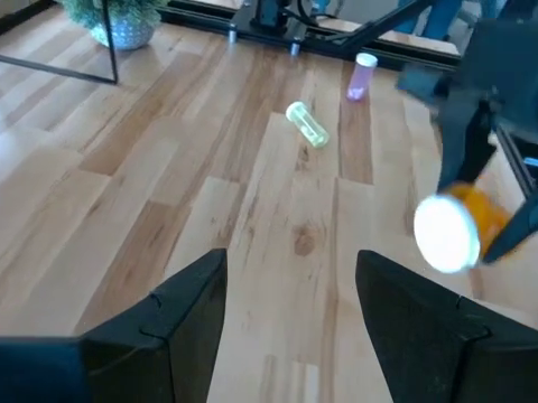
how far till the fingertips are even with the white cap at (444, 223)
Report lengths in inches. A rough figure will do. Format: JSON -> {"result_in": 5}
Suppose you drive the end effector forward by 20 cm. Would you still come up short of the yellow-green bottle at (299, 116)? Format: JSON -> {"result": true}
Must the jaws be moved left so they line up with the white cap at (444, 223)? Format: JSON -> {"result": false}
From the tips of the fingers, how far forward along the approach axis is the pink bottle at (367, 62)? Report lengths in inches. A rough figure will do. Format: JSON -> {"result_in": 17}
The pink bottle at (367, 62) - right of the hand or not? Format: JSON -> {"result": true}
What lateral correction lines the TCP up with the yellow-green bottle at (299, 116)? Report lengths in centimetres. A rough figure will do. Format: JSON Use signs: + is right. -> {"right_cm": 3}
